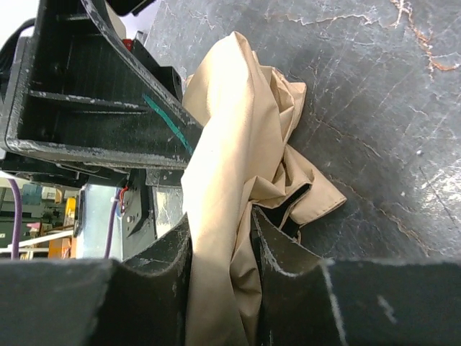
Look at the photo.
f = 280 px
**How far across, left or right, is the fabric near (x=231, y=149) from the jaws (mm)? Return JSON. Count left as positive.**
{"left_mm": -3}

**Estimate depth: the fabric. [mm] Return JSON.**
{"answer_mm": 100}

